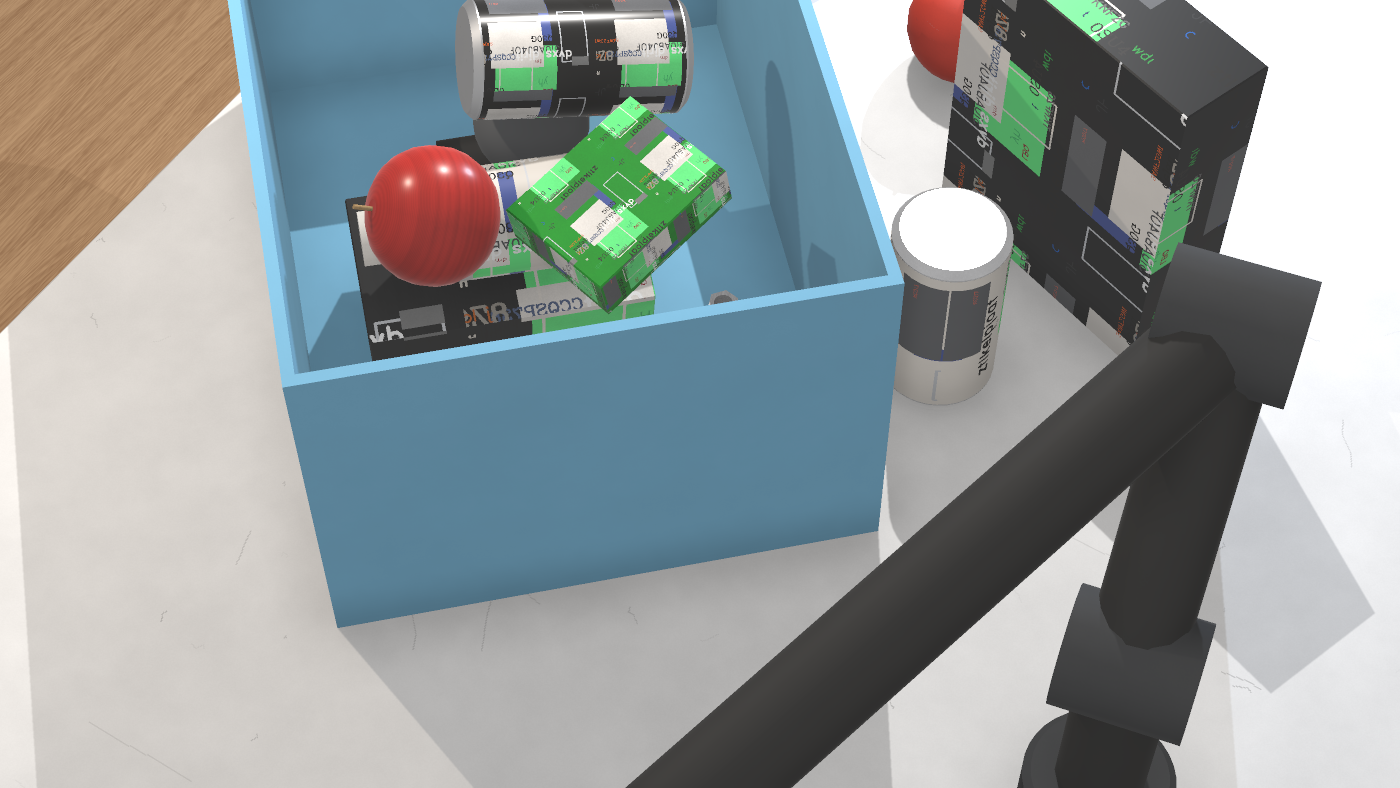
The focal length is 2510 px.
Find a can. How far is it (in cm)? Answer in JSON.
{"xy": [572, 57], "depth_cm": 135.3}
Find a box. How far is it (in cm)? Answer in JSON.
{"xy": [1102, 142], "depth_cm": 135.5}
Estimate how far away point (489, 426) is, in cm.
123.2
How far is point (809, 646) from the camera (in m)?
1.044
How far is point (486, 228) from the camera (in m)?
1.286
